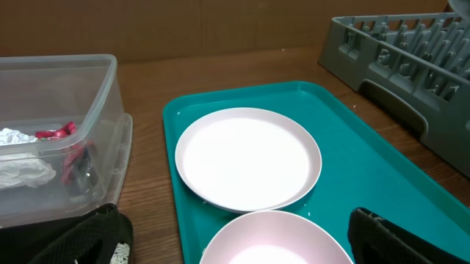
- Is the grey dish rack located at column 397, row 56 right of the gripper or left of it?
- right
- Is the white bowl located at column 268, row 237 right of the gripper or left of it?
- right
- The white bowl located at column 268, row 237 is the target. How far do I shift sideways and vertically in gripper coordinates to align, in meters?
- right by 0.030 m / down by 0.107 m
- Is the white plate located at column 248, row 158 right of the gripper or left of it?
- right
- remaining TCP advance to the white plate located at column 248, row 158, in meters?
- 0.201 m
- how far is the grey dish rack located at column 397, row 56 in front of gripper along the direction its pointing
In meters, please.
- 0.343 m
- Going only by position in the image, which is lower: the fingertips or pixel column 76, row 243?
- pixel column 76, row 243
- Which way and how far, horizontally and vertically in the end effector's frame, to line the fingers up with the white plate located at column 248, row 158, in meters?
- right by 0.018 m / down by 0.100 m
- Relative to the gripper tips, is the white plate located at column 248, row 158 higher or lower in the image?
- higher
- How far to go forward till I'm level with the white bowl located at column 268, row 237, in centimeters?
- 8.0 cm
